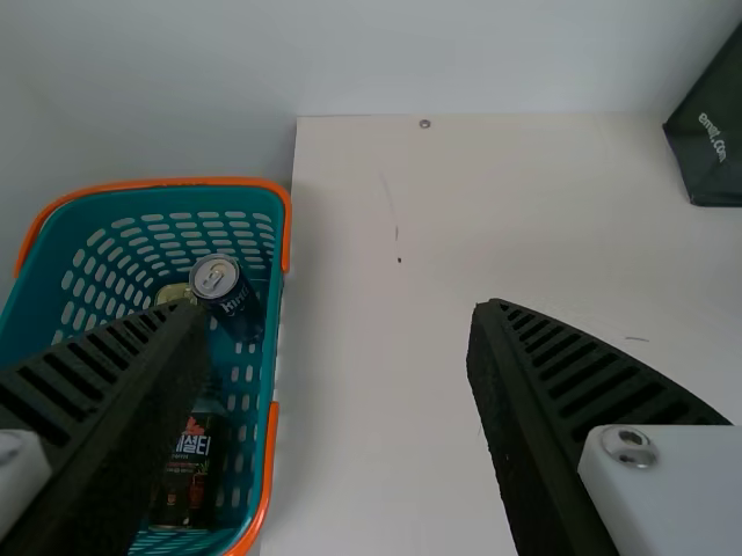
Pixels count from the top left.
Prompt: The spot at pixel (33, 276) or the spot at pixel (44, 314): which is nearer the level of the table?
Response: spot at pixel (44, 314)

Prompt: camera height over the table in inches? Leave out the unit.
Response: 17.5

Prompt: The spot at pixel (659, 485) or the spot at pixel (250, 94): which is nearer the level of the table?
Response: spot at pixel (250, 94)

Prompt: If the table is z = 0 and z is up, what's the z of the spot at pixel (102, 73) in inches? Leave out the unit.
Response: 3.3

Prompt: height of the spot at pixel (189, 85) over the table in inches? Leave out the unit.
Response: 2.4

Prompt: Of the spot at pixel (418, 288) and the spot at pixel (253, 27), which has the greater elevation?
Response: spot at pixel (253, 27)

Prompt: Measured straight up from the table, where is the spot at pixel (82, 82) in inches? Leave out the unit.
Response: 2.9

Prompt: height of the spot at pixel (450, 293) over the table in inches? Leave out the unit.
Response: 0.0

